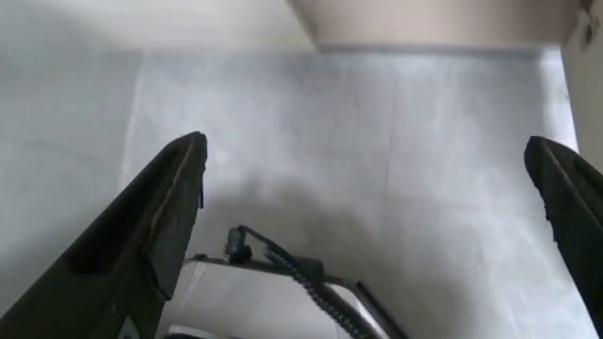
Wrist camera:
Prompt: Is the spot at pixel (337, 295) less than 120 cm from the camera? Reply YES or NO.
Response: YES

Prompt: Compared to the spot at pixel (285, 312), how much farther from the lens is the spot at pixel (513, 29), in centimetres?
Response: 8.3 cm

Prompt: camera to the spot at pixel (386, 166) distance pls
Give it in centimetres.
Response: 76.3 cm

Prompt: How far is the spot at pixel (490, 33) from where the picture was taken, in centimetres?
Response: 62.0 cm

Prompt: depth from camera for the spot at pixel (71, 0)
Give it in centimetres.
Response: 64.5 cm

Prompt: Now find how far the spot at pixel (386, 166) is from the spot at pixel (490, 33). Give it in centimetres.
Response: 28.1 cm

